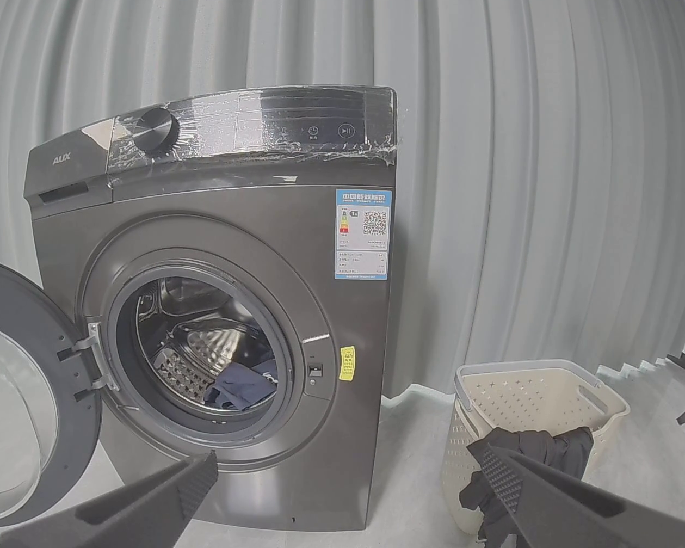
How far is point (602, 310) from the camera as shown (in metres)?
1.004

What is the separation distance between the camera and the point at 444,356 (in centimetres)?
101.1

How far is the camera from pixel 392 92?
0.313 meters

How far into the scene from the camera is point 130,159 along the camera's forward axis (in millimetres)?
307

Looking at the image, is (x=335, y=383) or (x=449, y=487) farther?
(x=449, y=487)

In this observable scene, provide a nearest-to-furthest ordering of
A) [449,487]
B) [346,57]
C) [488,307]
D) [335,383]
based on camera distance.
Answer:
[335,383] < [449,487] < [346,57] < [488,307]

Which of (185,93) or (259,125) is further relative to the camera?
(185,93)

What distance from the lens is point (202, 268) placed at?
0.358m

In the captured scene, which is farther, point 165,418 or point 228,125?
point 165,418

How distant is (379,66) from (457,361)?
1066mm

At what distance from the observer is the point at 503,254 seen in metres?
0.933

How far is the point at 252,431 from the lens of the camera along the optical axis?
0.417 metres

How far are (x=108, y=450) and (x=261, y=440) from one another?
39.4 cm

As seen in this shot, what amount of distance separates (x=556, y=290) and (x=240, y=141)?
45.72 inches

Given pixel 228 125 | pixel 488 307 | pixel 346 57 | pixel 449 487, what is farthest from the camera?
pixel 488 307

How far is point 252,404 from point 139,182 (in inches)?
16.72

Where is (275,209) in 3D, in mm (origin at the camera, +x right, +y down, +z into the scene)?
(-81, -79, 336)

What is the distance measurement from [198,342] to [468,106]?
109.1 cm

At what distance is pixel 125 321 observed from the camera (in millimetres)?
406

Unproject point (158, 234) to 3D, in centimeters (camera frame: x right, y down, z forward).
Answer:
(-25.1, -6.0, 34.7)

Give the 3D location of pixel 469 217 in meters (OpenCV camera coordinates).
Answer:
(0.416, -0.194, 0.889)

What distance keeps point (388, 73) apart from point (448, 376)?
1094mm

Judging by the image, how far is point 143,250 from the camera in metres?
0.353
